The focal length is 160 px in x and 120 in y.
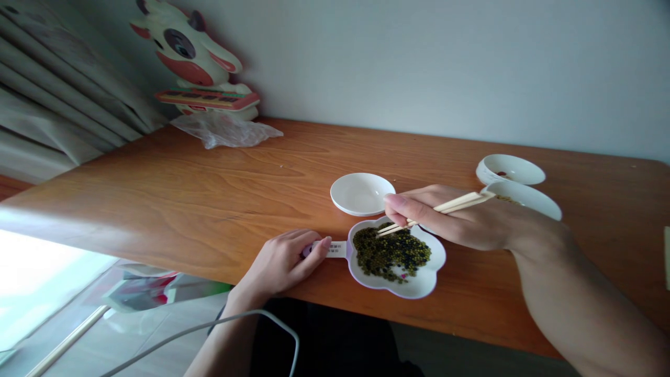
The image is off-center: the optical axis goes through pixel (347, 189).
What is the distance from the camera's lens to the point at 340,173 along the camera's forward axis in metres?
0.40

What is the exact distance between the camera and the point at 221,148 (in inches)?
18.05

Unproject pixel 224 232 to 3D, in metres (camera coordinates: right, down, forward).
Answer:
(-0.220, 0.102, 0.290)

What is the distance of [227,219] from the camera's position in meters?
0.31

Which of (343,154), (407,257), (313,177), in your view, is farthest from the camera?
(343,154)

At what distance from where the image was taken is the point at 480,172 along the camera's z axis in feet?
1.19

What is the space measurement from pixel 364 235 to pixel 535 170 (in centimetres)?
41.2

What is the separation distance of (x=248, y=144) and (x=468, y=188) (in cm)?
58.5

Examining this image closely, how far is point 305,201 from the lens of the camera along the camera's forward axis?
33.8cm

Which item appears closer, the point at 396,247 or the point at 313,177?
the point at 396,247

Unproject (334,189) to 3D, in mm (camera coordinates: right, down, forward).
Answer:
(-26, 1, 317)

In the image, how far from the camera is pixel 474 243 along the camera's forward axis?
13.2 cm

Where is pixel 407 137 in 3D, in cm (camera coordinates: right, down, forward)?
(19.1, -21.9, 52.0)

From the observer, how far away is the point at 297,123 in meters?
0.58

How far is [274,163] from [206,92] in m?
0.37

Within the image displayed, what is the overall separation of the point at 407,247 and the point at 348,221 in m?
0.12

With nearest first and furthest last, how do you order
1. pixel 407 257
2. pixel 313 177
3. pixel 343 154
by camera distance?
pixel 407 257 < pixel 313 177 < pixel 343 154

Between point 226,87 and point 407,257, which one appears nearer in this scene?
point 407,257

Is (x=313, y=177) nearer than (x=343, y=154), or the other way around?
(x=313, y=177)

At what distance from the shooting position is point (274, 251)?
0.717 feet

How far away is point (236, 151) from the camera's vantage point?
0.45m

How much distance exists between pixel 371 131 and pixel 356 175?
326 millimetres

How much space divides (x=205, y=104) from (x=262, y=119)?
16.7 centimetres
